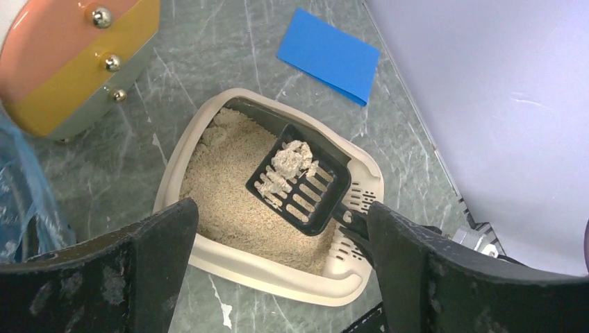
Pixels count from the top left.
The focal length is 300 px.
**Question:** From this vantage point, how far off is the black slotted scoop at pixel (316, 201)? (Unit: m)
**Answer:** around 0.387 m

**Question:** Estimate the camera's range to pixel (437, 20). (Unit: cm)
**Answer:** around 70.0 cm

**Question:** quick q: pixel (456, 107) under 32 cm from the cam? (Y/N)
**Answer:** N

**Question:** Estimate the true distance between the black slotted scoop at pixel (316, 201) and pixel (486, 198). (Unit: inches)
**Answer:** around 22.4 in

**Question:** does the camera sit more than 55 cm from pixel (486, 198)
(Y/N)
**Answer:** Y

